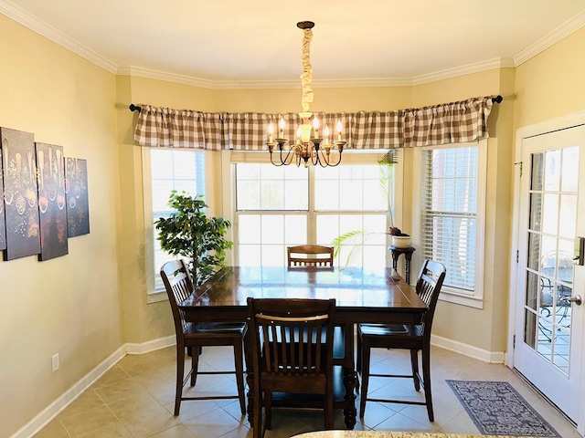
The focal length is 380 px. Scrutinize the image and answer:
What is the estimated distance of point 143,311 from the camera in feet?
12.0

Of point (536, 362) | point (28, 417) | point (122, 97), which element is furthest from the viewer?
point (122, 97)

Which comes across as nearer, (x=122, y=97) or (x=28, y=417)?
(x=28, y=417)

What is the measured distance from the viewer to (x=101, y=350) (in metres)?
3.28

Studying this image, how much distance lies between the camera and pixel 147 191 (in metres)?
3.59

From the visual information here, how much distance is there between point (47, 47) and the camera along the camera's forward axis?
8.61ft

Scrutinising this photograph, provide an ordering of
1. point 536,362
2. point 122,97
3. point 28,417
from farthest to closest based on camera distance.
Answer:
point 122,97, point 536,362, point 28,417

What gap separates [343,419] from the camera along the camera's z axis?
2555 millimetres

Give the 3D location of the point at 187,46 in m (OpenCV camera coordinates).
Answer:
(-0.82, -1.35, 3.00)

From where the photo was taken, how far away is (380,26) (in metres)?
2.63

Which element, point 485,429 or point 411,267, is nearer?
point 485,429

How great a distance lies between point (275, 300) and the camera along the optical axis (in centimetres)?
203

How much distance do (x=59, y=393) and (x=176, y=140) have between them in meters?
2.26

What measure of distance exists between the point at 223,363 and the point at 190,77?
2729mm

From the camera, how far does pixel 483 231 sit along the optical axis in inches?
135

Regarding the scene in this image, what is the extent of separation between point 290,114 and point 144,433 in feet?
9.66

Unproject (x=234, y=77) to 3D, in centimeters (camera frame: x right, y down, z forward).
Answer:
(-57, -139, 376)

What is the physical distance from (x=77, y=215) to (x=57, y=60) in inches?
44.2

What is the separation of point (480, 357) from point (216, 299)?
2545mm

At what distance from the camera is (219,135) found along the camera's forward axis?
3.84m

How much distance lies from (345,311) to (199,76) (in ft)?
8.91

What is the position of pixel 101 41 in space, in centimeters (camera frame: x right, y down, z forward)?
(-144, -134, 288)
